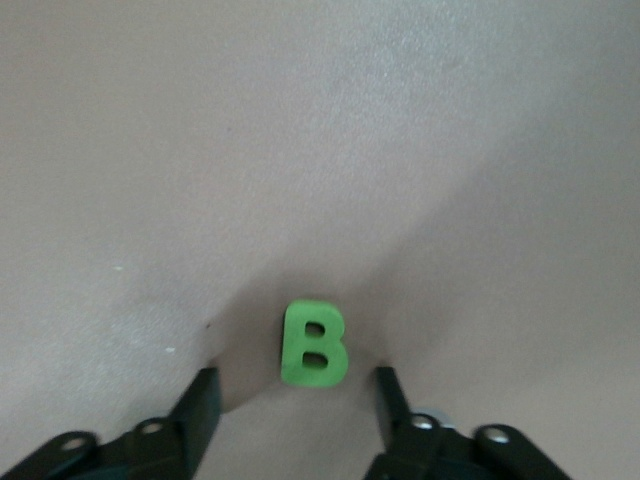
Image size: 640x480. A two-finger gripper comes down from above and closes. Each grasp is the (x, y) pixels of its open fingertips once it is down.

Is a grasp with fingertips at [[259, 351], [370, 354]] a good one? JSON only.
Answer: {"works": true}

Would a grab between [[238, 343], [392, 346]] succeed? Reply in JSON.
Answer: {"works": true}

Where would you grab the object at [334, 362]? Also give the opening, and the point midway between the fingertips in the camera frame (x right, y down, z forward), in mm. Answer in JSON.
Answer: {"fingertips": [[256, 335], [375, 341]], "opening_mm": 46, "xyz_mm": [-2, 38, 151]}

